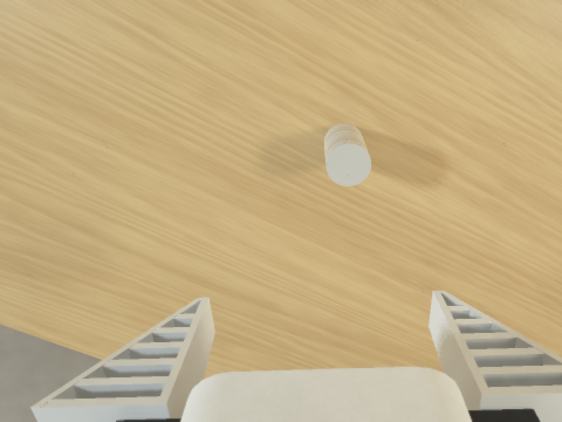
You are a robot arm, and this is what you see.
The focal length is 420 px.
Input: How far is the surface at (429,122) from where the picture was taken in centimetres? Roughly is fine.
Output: Around 26 cm
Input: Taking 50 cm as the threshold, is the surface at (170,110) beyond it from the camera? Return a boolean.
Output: False
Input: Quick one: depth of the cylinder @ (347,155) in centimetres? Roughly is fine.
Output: Around 23 cm
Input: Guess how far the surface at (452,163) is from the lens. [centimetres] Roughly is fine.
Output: Around 27 cm
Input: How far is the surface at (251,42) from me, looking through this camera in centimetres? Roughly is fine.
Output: Around 25 cm
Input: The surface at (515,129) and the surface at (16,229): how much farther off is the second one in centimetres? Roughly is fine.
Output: Around 6 cm
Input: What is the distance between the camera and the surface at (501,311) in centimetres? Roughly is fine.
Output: Around 33 cm
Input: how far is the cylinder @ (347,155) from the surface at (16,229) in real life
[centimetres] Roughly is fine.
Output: Around 25 cm
